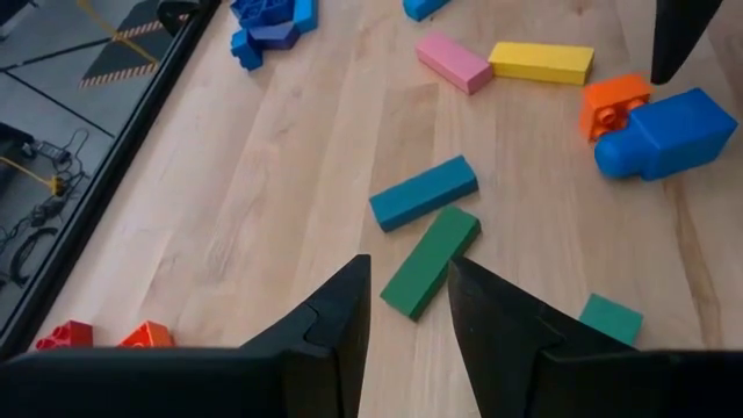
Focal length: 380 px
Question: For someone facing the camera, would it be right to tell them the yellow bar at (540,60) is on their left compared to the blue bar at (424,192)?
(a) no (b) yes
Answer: b

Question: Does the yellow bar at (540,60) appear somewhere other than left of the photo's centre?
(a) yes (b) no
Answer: a

